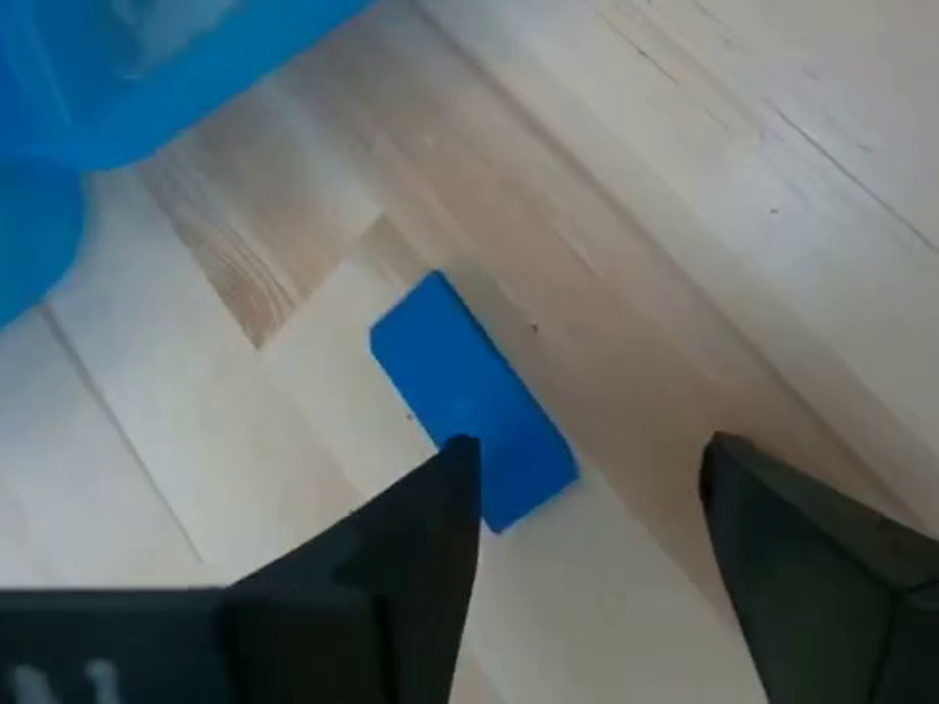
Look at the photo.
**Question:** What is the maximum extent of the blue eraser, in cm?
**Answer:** 4.9 centimeters

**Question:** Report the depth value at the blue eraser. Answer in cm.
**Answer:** 11.9 centimeters

